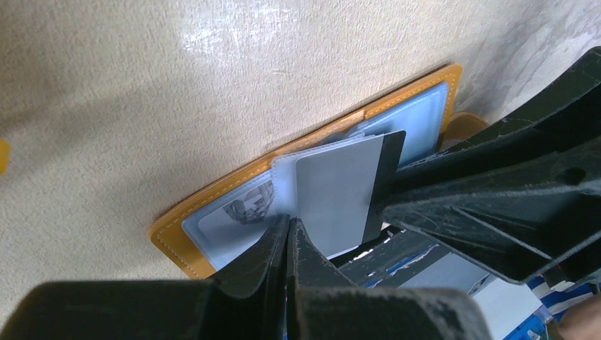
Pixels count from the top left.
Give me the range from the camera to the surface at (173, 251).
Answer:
12.3 centimetres.
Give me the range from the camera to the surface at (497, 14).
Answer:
14.8 centimetres.
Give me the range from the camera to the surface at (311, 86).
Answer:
11.5 centimetres.
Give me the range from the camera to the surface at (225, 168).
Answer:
11.8 centimetres.
